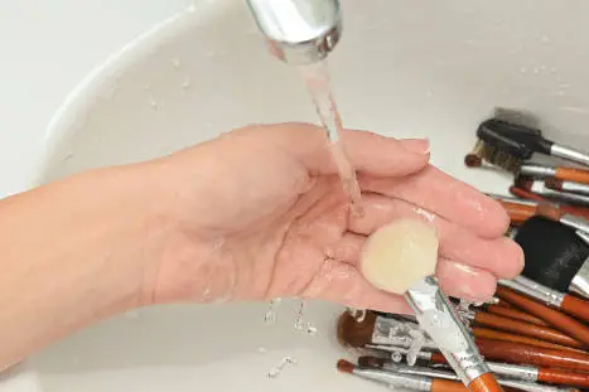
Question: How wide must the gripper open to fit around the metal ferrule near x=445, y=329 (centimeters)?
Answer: 1.4cm.

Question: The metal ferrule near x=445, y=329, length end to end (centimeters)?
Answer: 4.5cm.

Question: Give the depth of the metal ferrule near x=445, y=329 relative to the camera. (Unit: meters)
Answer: 0.486m.

